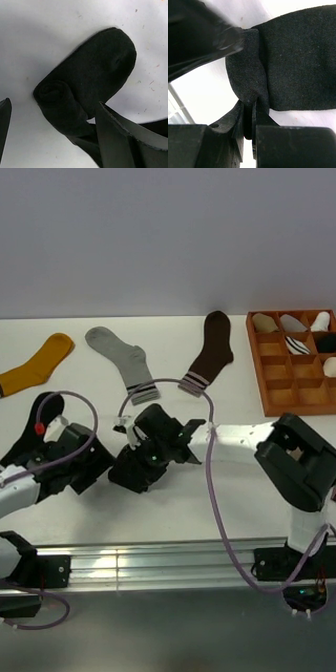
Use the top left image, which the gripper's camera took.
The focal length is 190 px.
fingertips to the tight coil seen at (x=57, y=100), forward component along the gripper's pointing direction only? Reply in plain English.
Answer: The fingertips would draw even with the tight coil seen at (x=57, y=100) after a forward move of 2.1 cm.
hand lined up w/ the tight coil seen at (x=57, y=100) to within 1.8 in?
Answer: Yes.
